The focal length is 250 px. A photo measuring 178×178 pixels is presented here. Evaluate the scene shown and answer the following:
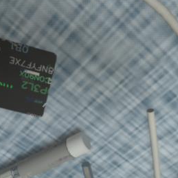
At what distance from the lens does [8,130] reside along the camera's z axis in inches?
7.86

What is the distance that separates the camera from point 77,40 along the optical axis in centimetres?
16.4

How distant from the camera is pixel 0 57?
16.9 centimetres

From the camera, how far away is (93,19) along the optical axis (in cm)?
15.8

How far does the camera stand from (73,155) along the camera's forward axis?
189 millimetres
